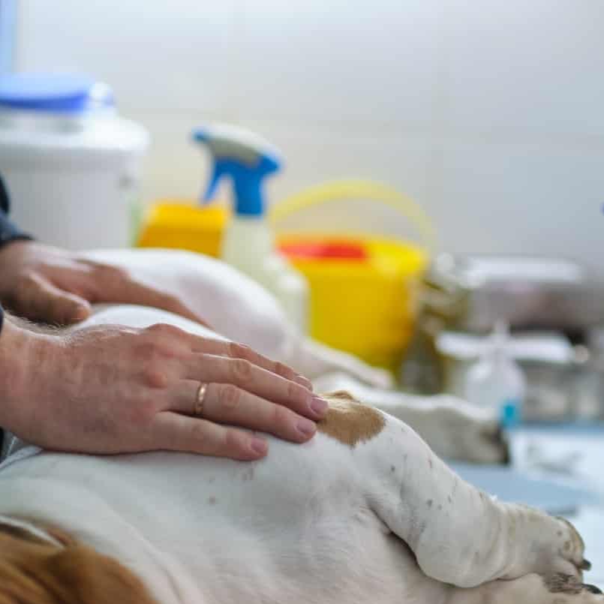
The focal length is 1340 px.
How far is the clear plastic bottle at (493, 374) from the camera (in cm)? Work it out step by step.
Edges: (501, 321), (502, 424)
Real size ≈ 17.9 cm
Size in pixels = √((502 - 501)² + (424 - 321)²) = 103 px
Distance from the camera = focal length × real size / size in pixels = 1340 × 17.9 / 103 = 232.9 cm
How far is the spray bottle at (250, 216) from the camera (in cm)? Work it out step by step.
Edges: (259, 139), (300, 329)
Real size ≈ 34.5 cm
Size in pixels = √((300 - 259)² + (329 - 139)²) = 194 px
Distance from the camera = focal length × real size / size in pixels = 1340 × 34.5 / 194 = 238.3 cm
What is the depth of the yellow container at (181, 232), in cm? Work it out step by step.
Edges: (143, 220), (224, 231)
Real size ≈ 15.3 cm
Size in pixels = √((224 - 143)² + (231 - 220)²) = 82 px
Distance from the camera = focal length × real size / size in pixels = 1340 × 15.3 / 82 = 250.0 cm
